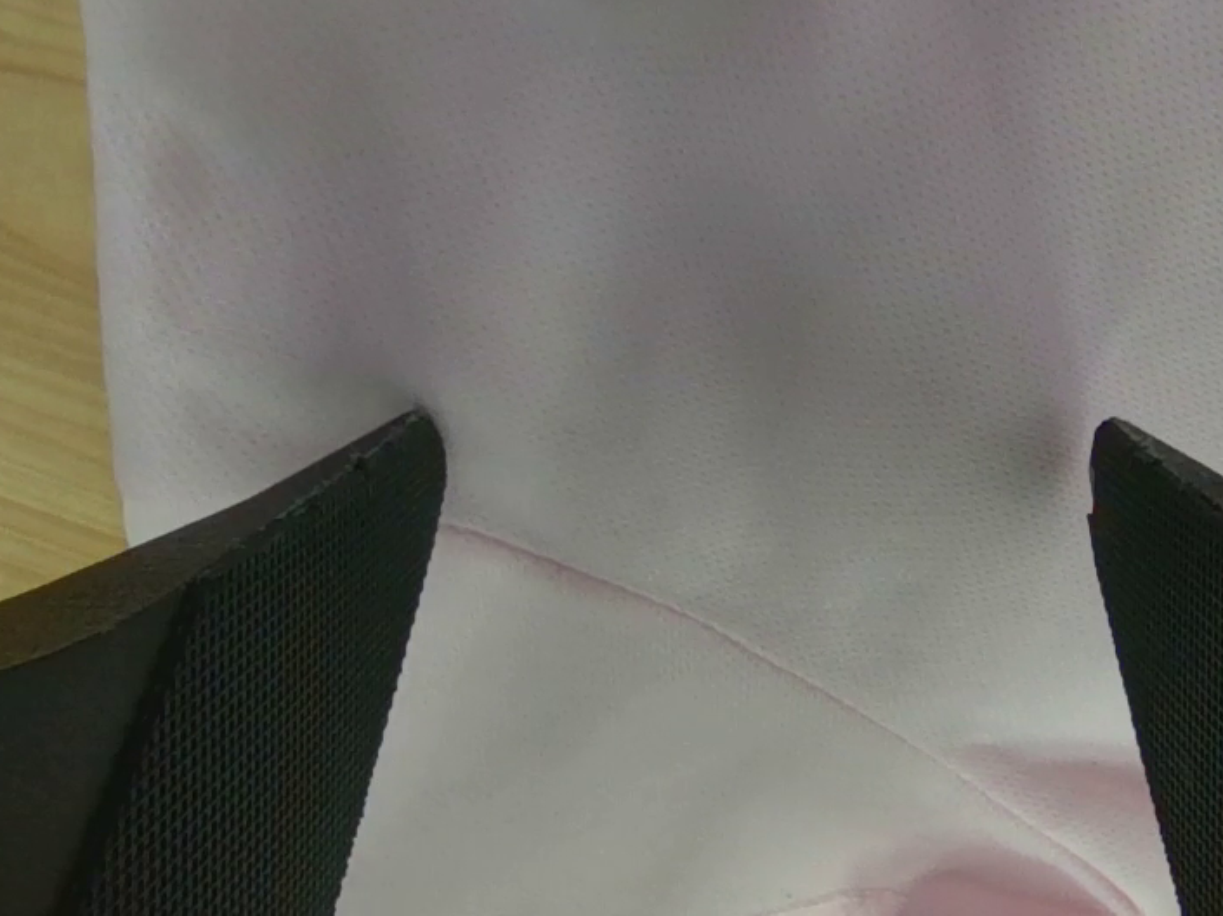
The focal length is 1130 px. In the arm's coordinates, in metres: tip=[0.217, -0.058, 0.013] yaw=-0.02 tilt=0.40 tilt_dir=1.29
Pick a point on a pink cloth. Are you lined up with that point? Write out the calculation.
Pink cloth: pixel (817, 77)
Where the gripper would land: (755, 405)
Offset right in the picture ≈ 0.007 m
Offset up in the picture ≈ 0.047 m
Picture right, in the arm's axes = (cos(yaw), sin(yaw)) = (cos(-0.02), sin(-0.02)) = (1.000, -0.020)
Picture up, in the arm's axes = (-sin(yaw), cos(yaw)) = (0.020, 1.000)
Move = offset right × picture right + offset up × picture up = 0.007 × (1.000, -0.020) + 0.047 × (0.020, 1.000) = (0.008, 0.047) m
Target = tip + move = (0.217, -0.058) + (0.008, 0.047) = (0.225, -0.011) m
Distance to move = √(0.008² + 0.047²) = 0.048 m
Lined up (within 0.02 m)? 0.048 ≥ 0.02, so no
